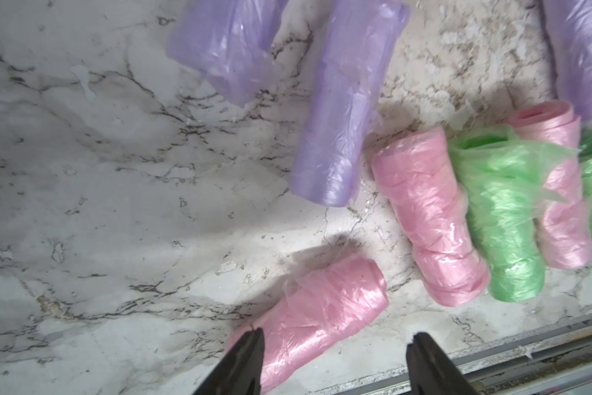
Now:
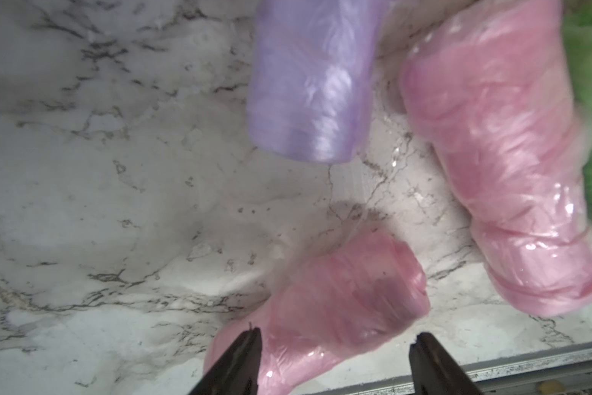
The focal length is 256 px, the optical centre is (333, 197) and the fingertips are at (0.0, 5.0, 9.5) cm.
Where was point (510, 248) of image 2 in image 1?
[433, 261]
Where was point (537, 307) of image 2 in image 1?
[450, 300]
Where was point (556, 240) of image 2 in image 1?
[456, 256]
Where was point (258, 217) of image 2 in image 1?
[275, 242]
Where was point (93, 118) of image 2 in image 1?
[174, 169]
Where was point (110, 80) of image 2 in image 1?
[193, 147]
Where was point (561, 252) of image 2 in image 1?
[459, 263]
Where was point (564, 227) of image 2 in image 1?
[459, 248]
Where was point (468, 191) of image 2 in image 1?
[409, 227]
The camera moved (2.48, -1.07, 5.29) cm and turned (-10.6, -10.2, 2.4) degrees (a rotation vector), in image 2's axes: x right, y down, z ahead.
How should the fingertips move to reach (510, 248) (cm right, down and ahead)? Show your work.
Match in image 1: (433, 261)
Lens distortion: small, but non-square pixels can throw off triangulation
Estimated depth: about 8.2 cm
Right of the camera = (x - centre x) * depth / focal length = (510 - 333) * 8.2 / 256 = 5.7 cm
Down from the camera = (y - centre y) * depth / focal length = (248 - 197) * 8.2 / 256 = 1.6 cm
From the fingertips = (right, down, depth) - fingertips = (5.7, 1.6, 8.2) - (0.0, 5.0, 9.5) = (5.7, -3.4, -1.3) cm
Between the fingers? no
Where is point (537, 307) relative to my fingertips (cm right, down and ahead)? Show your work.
Match in image 1: (450, 300)
Lens distortion: small, but non-square pixels can throw off triangulation
Estimated depth: about 9.0 cm
Right of the camera: about 7.2 cm
Down from the camera: about 3.6 cm
From the fingertips = (right, down, depth) - fingertips = (7.2, 3.6, 9.0) - (0.0, 5.0, 9.5) = (7.2, -1.4, -0.5) cm
Between the fingers? no
